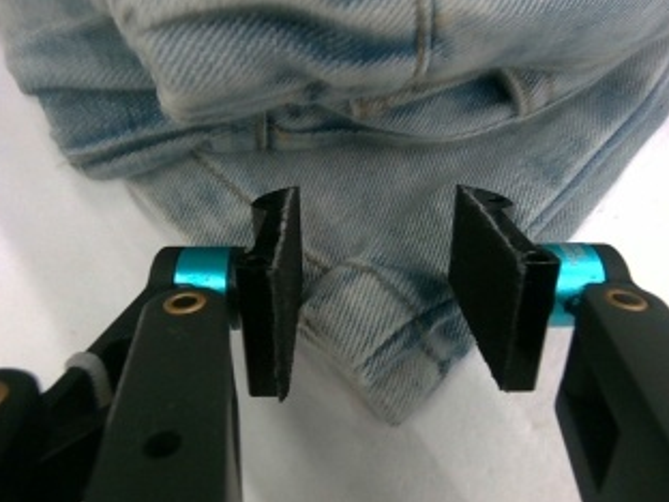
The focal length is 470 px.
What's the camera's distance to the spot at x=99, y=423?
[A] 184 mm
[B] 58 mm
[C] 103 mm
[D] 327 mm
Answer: [B]
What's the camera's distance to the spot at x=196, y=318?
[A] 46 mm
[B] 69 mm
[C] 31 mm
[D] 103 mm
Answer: [B]
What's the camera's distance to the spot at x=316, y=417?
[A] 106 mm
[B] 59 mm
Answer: [A]
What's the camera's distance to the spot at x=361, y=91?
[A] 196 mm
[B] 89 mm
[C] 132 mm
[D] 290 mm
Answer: [B]
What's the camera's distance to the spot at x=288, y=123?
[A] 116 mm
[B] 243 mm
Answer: [A]
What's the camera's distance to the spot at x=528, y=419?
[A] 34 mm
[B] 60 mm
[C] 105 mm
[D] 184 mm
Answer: [C]
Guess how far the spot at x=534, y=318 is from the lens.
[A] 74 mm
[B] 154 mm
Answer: [A]
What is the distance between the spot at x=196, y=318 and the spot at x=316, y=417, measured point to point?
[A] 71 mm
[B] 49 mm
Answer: [B]
